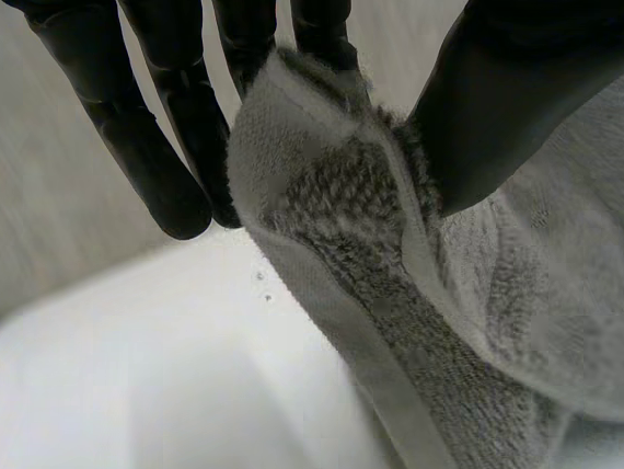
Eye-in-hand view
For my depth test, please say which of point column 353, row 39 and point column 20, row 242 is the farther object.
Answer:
Out of point column 353, row 39 and point column 20, row 242, the one further from the camera is point column 353, row 39.
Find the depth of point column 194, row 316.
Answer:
From the lens, point column 194, row 316 is about 476 mm away.
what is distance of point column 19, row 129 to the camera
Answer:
Point column 19, row 129 has a depth from the camera of 540 mm.
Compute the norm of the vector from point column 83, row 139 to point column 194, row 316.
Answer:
The distance separating point column 83, row 139 and point column 194, row 316 is roughly 300 mm.
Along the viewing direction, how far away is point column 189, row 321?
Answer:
From the viewpoint of this photo, point column 189, row 321 is 467 mm away.
